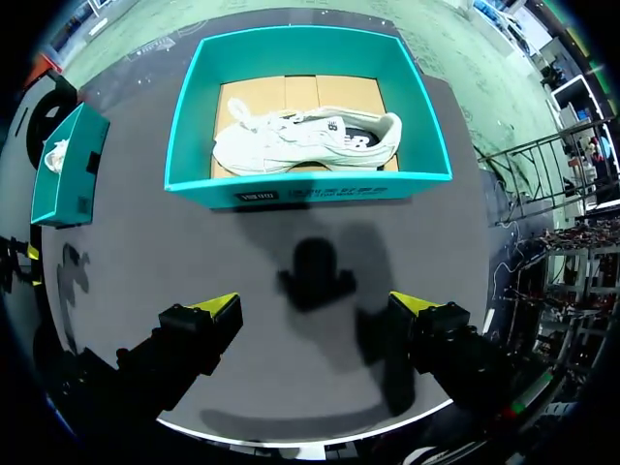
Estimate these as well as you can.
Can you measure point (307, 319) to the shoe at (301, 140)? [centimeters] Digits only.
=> 28.4
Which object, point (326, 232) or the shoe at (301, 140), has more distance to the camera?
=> point (326, 232)
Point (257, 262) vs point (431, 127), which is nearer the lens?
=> point (431, 127)
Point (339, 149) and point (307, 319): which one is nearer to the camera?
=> point (339, 149)
